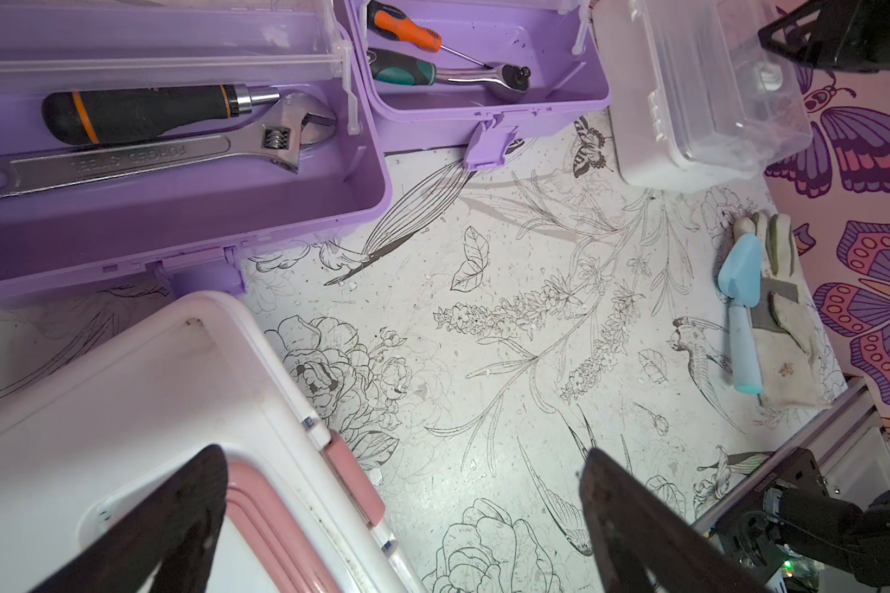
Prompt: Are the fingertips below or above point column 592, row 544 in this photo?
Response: above

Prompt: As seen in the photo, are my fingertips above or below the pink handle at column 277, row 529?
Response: above

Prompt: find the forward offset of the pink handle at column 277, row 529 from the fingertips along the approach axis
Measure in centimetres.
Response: 2.8

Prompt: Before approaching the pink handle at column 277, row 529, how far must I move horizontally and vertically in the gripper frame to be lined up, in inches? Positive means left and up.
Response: +2.2, -3.1

